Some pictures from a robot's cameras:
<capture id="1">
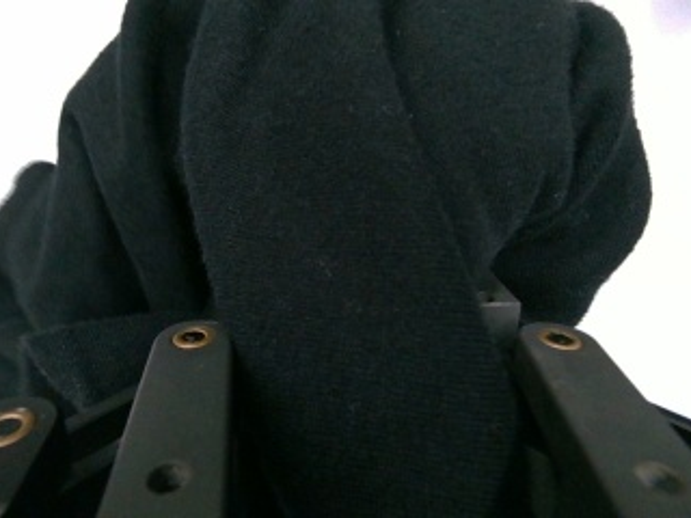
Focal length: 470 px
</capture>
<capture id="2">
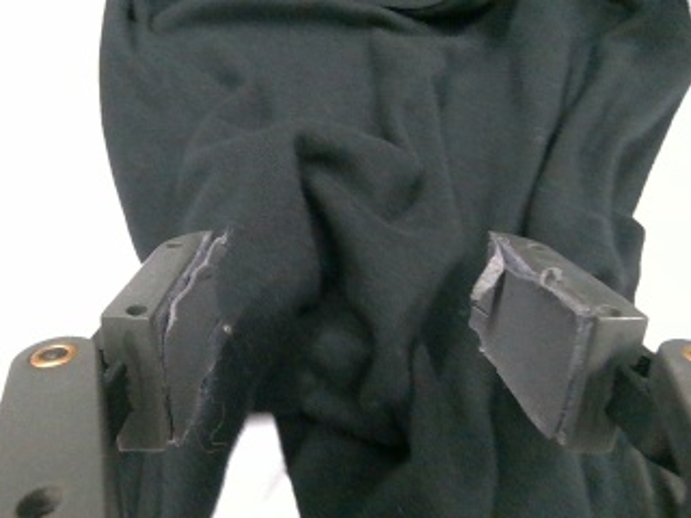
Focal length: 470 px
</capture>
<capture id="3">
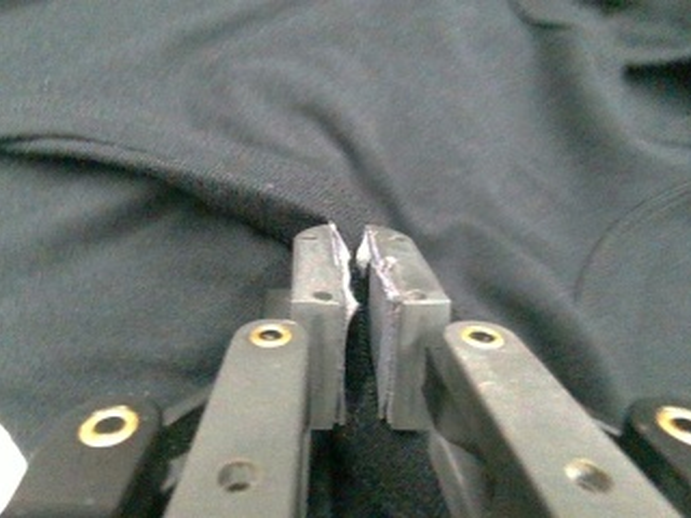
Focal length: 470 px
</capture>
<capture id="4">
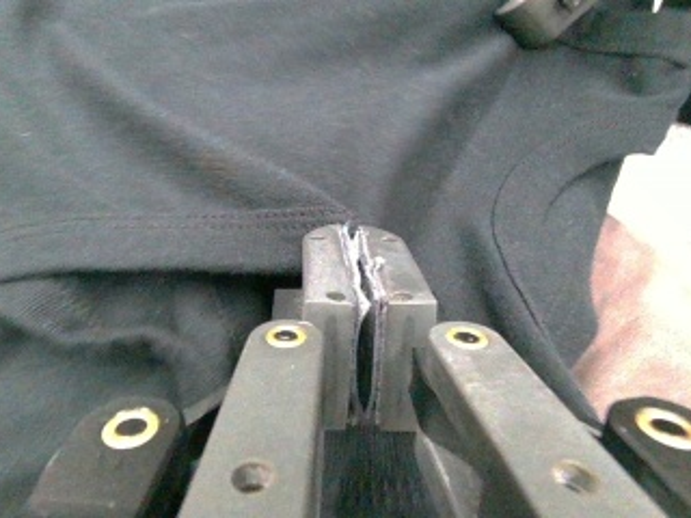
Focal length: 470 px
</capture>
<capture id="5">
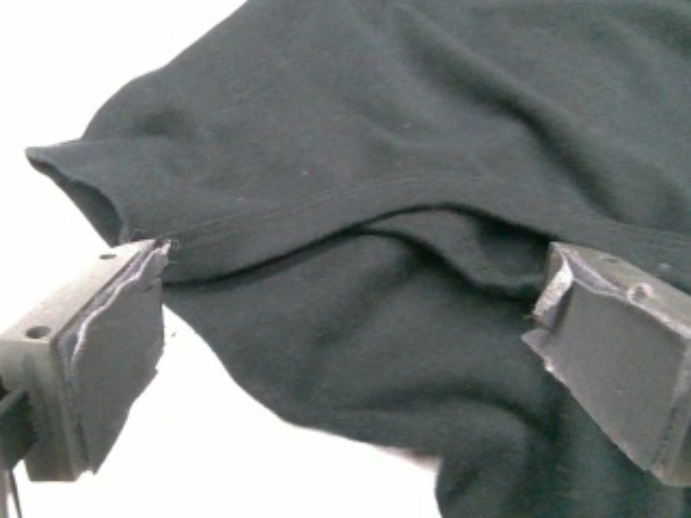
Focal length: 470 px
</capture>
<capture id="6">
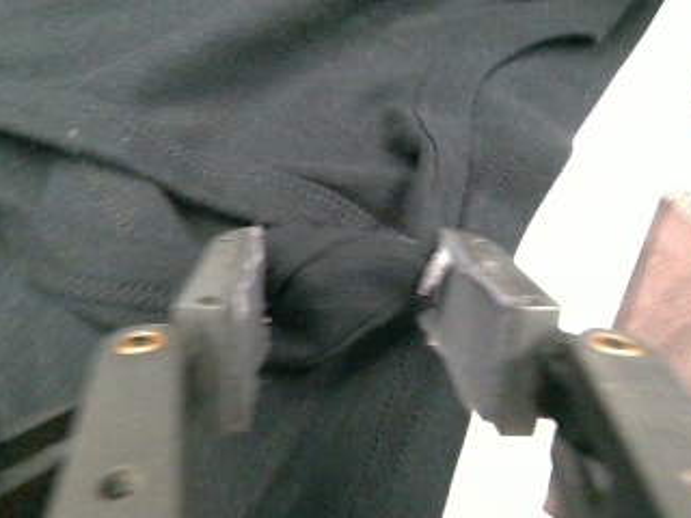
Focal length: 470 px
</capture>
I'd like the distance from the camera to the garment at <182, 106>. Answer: 13.5 cm
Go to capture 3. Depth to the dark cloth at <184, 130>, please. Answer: 12.4 cm
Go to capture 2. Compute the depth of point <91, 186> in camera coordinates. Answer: 19.2 cm
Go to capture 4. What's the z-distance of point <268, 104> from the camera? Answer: 17.6 cm
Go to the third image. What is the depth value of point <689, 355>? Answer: 14.6 cm
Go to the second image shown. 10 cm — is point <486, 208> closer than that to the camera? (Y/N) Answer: N
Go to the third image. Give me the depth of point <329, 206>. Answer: 12.0 cm
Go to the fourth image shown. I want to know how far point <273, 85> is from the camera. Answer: 18.1 cm
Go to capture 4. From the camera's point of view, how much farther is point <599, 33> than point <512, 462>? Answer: 16.7 cm
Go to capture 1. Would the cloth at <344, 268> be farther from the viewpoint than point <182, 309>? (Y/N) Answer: N
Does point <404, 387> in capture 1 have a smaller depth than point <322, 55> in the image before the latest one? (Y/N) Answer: Y
